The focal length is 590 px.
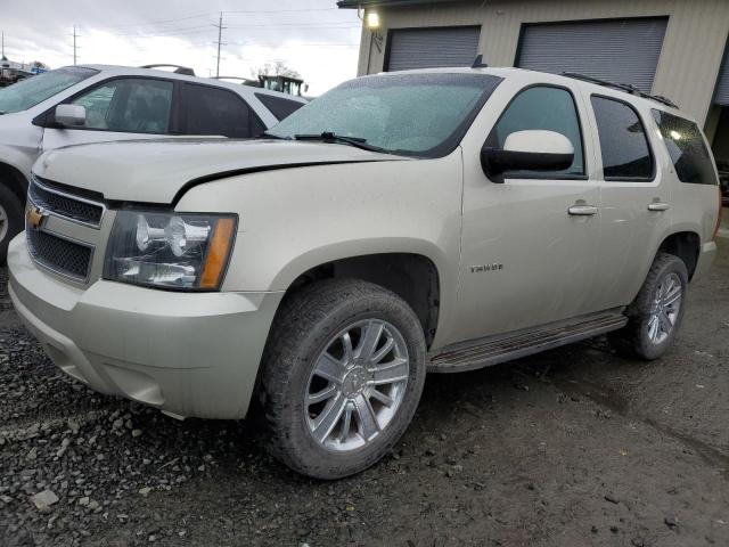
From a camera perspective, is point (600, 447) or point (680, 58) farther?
point (680, 58)

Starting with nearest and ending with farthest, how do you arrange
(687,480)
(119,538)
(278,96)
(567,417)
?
1. (119,538)
2. (687,480)
3. (567,417)
4. (278,96)

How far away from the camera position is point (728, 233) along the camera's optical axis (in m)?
10.7

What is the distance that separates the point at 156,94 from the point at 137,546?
4534mm

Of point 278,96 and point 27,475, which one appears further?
point 278,96

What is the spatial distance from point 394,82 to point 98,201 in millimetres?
1895

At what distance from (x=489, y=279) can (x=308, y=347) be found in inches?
41.6

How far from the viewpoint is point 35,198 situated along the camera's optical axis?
102 inches

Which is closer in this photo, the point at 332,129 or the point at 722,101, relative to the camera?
the point at 332,129

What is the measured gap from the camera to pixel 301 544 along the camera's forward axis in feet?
6.82

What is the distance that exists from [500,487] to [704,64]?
1009 cm

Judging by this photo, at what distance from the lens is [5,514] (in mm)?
2059

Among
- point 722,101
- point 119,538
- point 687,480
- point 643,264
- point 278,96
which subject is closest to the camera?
point 119,538

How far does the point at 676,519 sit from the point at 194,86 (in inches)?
207

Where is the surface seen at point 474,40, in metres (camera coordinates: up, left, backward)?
(5.27, -2.49, -13.28)

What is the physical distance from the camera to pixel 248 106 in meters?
5.98

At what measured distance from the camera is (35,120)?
4863 millimetres

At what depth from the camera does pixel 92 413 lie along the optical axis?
9.07 feet

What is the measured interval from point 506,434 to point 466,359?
49 centimetres

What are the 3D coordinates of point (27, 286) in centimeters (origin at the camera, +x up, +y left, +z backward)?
(-5, 136, -237)

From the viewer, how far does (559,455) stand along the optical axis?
2859mm

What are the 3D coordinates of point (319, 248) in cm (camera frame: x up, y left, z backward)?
(9, 17, -216)

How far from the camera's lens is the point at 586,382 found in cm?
388
